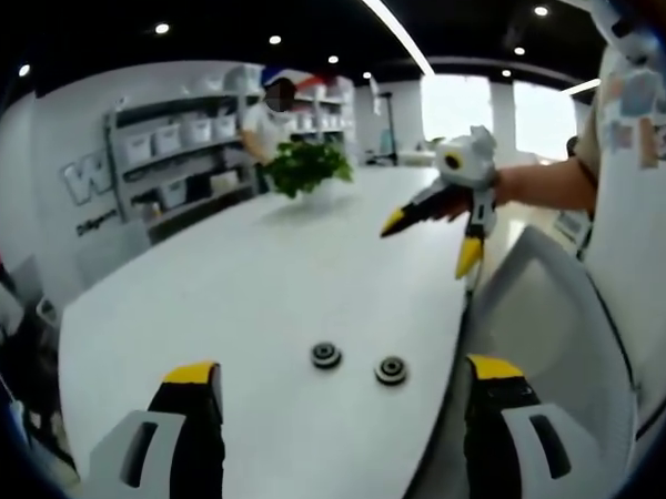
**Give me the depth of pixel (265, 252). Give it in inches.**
Somewhere near 26.4in.

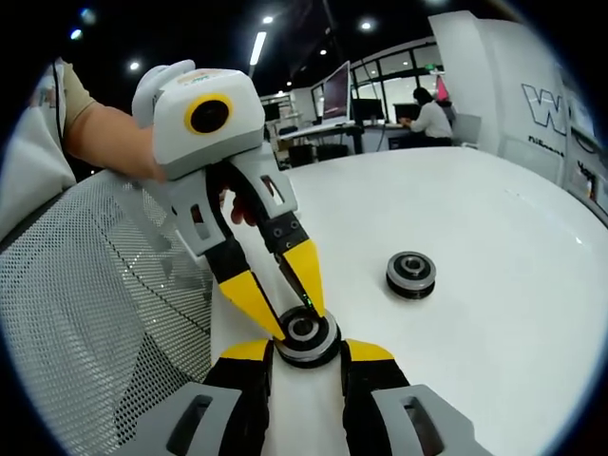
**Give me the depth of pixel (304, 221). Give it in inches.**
Somewhere near 11.0in.

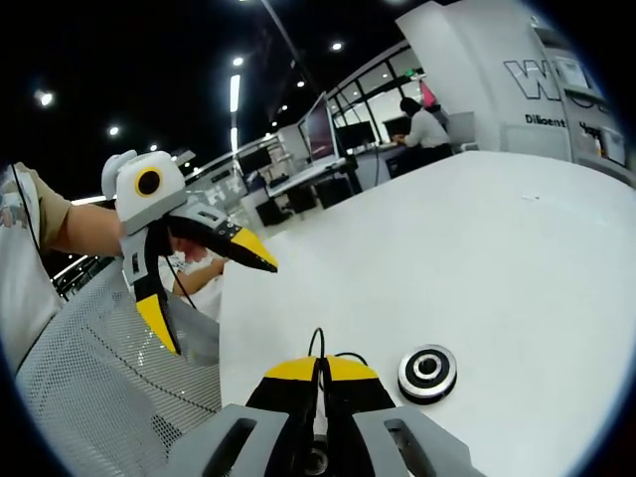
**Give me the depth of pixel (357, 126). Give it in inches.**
Somewhere near 87.5in.

